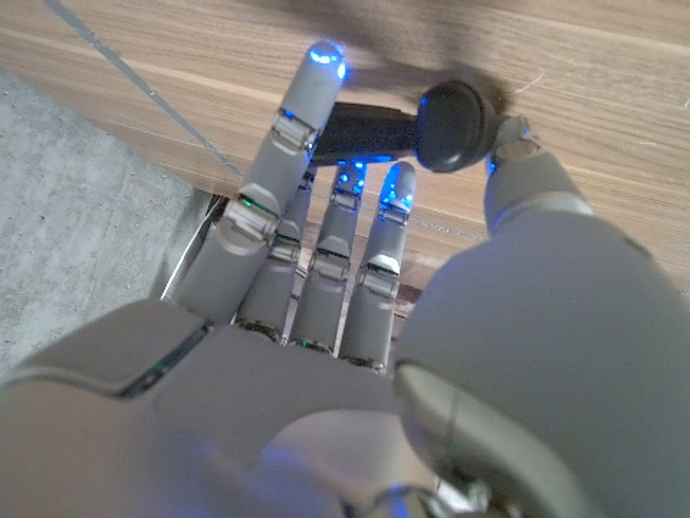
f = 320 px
Q: Is it the spot at pixel (396, 72) or the spot at pixel (39, 130) that's farther from the camera?
(1) the spot at pixel (396, 72)
(2) the spot at pixel (39, 130)
A: (2)
Q: Need to know how much deeper the spot at pixel (197, 135) is than the spot at pixel (368, 62).
(1) 21.6 cm
(2) 15.0 cm
A: (1)
Q: Need to know the nearer one: the spot at pixel (199, 91) or the spot at pixel (105, 32).
(1) the spot at pixel (105, 32)
(2) the spot at pixel (199, 91)
A: (1)
Q: How far into the scene is the spot at pixel (153, 261), counting from the camera?
(1) 144.6 cm
(2) 594.3 cm
(3) 71.3 cm
(4) 293.2 cm
A: (3)
Q: Estimate the real-world distance between the spot at pixel (39, 130) and the spot at pixel (396, 72).
(1) 51.2 cm
(2) 17.7 cm
(3) 30.2 cm
A: (1)
